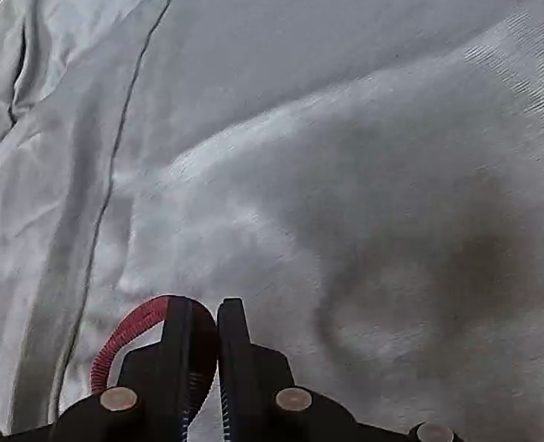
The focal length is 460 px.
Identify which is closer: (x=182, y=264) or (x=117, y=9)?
(x=182, y=264)

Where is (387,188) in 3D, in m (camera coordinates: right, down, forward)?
(0.045, -0.012, 0.175)

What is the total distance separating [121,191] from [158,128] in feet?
0.164

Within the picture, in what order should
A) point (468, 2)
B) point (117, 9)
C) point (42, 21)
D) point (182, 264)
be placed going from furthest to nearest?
point (42, 21) → point (117, 9) → point (182, 264) → point (468, 2)

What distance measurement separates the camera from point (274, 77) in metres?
0.244

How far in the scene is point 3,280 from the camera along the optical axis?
1.165 ft

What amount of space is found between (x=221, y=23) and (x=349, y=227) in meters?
0.206

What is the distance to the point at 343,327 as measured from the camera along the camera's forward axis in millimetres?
164

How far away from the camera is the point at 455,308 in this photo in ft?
0.463

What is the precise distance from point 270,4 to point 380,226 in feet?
0.606

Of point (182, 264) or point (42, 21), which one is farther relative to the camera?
point (42, 21)

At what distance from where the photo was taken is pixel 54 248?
304 mm

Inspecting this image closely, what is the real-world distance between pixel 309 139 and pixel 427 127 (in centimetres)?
5.8

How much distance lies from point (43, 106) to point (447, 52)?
18.03 inches

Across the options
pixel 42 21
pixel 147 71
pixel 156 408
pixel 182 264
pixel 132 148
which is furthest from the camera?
pixel 42 21

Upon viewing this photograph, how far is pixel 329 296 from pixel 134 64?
295 mm

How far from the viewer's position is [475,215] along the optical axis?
14.9 centimetres

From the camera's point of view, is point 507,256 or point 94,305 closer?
point 507,256

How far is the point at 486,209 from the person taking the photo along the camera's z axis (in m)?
0.146

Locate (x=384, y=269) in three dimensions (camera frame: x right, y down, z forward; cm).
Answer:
(4.1, 1.8, 16.3)

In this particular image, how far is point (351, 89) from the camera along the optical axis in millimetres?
204

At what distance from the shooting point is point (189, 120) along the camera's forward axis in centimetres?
28.1

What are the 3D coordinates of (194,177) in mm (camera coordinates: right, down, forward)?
(-43, -24, 255)
